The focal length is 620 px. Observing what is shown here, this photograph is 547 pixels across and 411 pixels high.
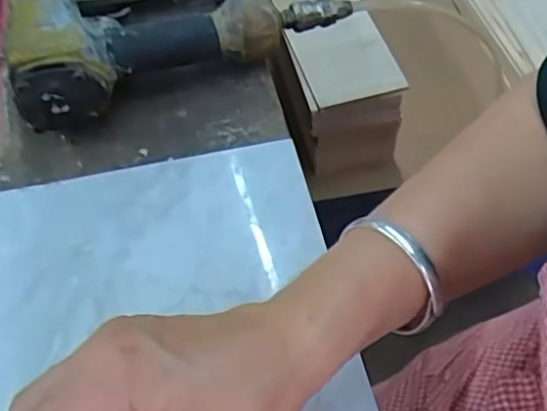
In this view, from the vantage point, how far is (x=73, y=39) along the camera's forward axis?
0.417 meters

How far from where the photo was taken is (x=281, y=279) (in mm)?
384

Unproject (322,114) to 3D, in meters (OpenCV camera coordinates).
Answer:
(0.050, -0.094, 0.631)

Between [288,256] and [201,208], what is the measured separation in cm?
6.8

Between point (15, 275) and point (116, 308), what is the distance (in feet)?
0.228

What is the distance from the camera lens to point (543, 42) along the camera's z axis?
960 mm

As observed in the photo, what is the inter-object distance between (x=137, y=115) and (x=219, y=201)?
0.106m

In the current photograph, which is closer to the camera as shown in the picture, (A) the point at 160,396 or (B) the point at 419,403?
(A) the point at 160,396

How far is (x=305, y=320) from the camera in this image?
26.1cm

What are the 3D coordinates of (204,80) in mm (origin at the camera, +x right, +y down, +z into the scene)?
(-54, -97, 474)

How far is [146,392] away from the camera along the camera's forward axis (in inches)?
9.11

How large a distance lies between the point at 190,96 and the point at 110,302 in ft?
0.573

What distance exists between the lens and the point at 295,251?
39.2cm

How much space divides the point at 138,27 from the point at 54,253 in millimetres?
176

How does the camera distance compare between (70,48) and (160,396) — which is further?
(70,48)

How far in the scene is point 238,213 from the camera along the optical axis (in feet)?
1.337

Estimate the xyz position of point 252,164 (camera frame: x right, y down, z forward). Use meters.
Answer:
(-0.014, -0.028, 0.427)

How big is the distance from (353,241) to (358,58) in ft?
1.354

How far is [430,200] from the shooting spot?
0.987ft

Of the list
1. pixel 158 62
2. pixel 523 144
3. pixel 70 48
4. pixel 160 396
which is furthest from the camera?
pixel 158 62

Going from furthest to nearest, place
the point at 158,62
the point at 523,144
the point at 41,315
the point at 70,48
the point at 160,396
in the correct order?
the point at 158,62, the point at 70,48, the point at 41,315, the point at 523,144, the point at 160,396

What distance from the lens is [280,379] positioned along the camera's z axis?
0.804 feet

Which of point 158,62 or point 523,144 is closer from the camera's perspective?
point 523,144
